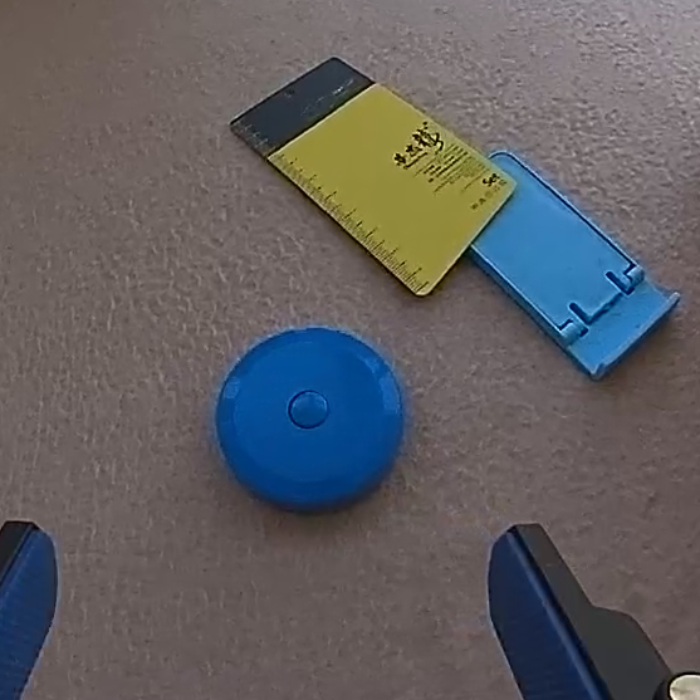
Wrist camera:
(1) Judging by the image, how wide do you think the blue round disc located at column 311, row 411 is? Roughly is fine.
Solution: around 0.05 m
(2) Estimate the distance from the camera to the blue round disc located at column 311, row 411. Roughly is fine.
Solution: around 0.20 m
